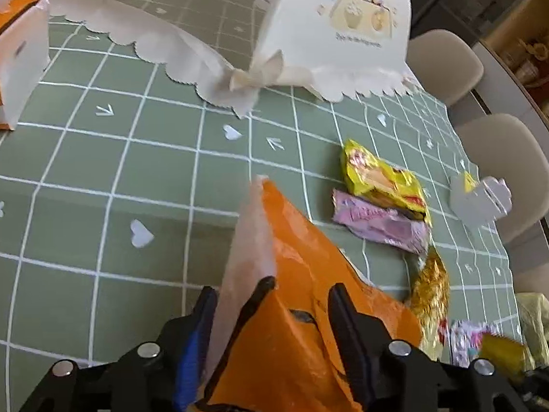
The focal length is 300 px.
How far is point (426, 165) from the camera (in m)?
0.35
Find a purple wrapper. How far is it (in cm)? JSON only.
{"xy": [377, 224], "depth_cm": 22.5}
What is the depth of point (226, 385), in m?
0.10
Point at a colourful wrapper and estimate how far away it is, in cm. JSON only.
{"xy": [374, 187], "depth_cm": 22.7}
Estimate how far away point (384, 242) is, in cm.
22.9
